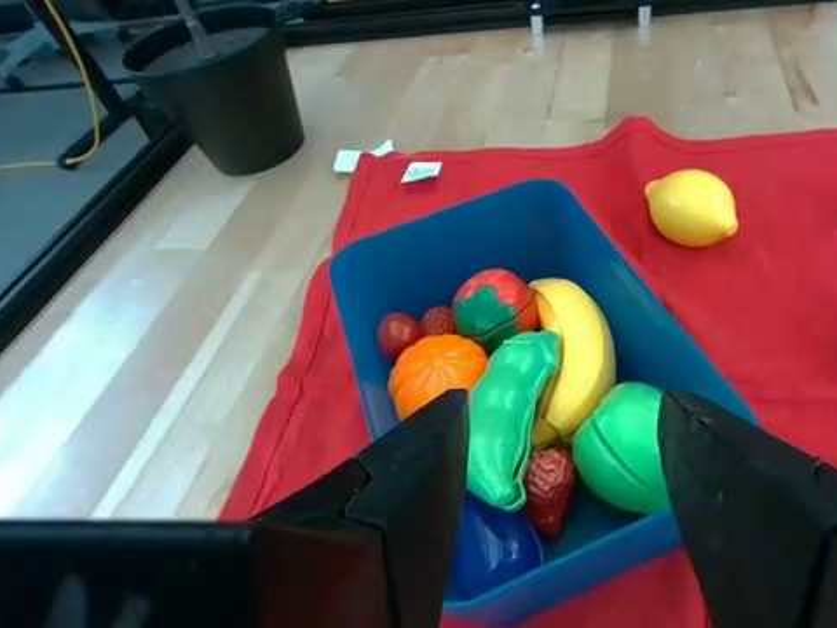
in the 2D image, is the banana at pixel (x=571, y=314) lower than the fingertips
no
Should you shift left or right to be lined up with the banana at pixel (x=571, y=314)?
right
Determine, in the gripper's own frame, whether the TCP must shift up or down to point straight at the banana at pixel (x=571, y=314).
down
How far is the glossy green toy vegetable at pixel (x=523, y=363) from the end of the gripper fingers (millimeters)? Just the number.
132
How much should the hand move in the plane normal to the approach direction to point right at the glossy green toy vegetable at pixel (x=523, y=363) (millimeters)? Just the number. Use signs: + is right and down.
-2, 45
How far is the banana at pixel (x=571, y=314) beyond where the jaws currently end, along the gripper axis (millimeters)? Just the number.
164
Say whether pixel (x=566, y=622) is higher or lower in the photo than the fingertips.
lower
